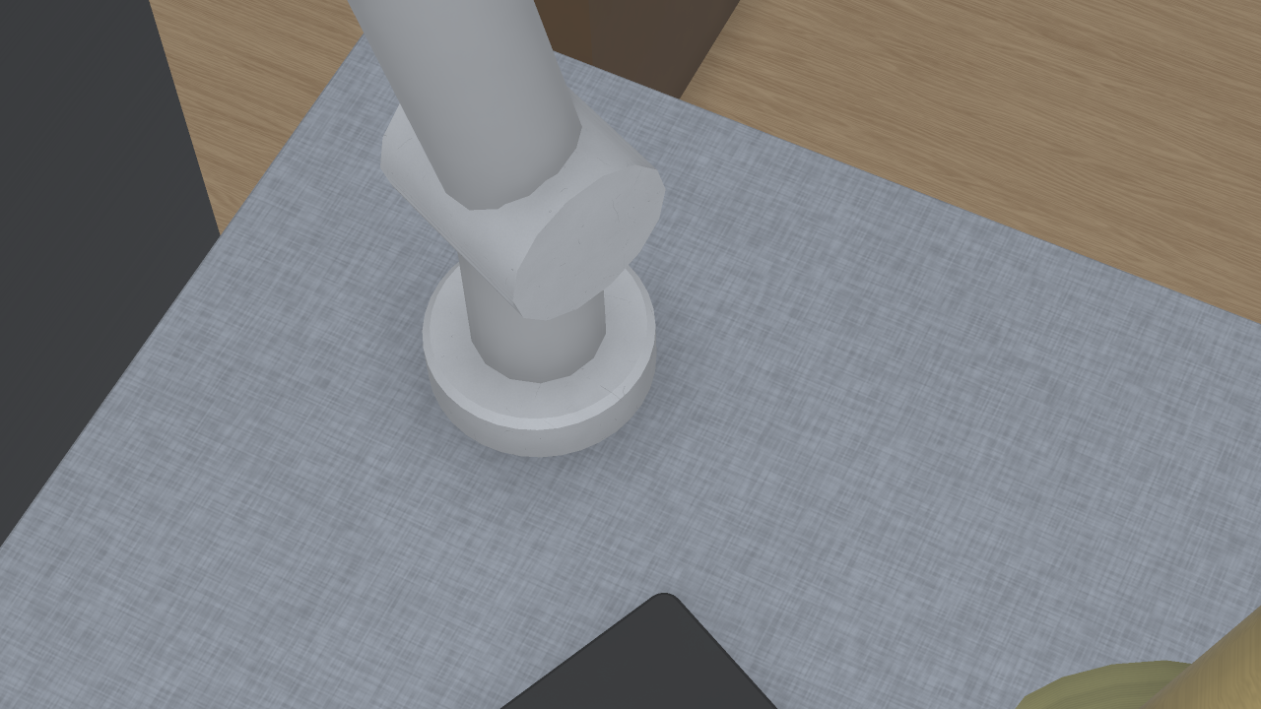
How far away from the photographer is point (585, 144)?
1054 mm

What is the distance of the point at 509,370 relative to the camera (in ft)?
3.86

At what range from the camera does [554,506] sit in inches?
46.71

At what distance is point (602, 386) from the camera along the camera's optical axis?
3.872 feet

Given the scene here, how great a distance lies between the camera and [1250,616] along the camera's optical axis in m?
0.54

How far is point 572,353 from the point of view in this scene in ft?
3.83

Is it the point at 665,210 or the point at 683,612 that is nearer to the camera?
the point at 683,612

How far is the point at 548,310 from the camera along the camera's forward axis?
3.577 ft

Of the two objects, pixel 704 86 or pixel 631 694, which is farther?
pixel 704 86

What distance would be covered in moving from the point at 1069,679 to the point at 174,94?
1.10 m

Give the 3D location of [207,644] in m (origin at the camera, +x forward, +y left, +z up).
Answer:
(1.153, 0.200, -0.137)

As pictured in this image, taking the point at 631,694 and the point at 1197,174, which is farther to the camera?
the point at 1197,174

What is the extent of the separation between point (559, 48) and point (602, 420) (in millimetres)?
1026

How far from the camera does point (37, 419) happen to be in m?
1.60

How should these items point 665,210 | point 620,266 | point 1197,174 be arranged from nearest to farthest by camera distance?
1. point 620,266
2. point 665,210
3. point 1197,174

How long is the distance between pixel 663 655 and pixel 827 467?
0.13 meters

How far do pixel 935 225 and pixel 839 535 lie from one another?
7.38 inches

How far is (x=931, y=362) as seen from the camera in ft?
4.01

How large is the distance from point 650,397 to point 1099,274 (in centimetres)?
24.0

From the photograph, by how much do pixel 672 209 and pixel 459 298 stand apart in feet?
0.44

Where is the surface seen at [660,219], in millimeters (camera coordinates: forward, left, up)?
(1272, -16, 71)

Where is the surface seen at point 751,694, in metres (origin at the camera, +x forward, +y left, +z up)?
(1.120, -0.055, -0.156)

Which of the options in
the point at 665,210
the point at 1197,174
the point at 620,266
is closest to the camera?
the point at 620,266
